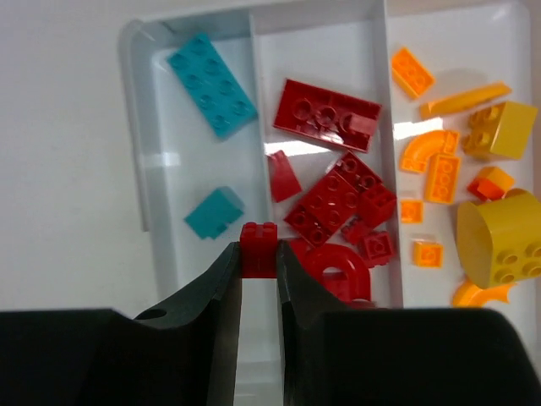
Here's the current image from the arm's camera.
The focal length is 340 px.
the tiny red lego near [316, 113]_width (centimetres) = 3.2
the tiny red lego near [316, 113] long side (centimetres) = 6.2
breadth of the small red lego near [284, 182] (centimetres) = 1.6
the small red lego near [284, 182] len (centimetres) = 3.1
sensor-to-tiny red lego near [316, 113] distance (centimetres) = 21.6
